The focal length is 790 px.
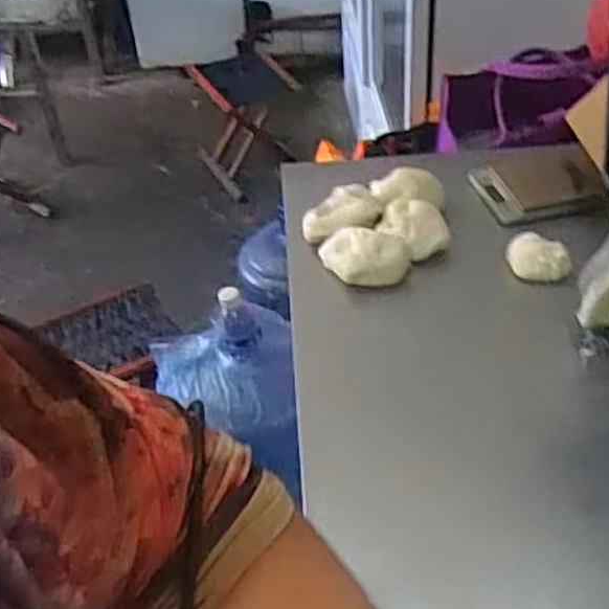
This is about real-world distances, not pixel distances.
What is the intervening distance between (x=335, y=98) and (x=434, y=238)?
1820mm

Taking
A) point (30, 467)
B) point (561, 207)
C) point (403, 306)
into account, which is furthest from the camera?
point (561, 207)

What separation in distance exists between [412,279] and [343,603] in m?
0.496

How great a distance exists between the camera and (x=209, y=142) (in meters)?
2.508

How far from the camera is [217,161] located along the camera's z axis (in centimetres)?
249.7

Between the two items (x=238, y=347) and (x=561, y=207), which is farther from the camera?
(x=238, y=347)

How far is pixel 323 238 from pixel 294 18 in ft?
6.504

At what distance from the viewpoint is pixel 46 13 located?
89.26 inches

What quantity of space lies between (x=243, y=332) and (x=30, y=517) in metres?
1.021

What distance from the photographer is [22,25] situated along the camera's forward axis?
2280mm

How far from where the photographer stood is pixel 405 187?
884 millimetres

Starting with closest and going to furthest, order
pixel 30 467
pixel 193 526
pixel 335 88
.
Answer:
pixel 30 467 < pixel 193 526 < pixel 335 88

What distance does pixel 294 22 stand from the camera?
8.754 feet

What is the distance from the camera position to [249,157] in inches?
98.90

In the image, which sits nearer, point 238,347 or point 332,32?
point 238,347

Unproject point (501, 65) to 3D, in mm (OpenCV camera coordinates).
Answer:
(281, -337, 1113)

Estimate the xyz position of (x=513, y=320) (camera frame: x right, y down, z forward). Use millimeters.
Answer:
(215, 17, 793)

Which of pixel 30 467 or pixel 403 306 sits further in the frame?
pixel 403 306

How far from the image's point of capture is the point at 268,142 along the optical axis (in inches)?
100.59

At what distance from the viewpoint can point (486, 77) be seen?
1126mm

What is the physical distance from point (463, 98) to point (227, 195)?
1298mm

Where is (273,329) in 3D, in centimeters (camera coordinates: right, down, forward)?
(-4.5, 4.0, 126.3)

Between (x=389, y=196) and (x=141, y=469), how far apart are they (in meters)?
0.617
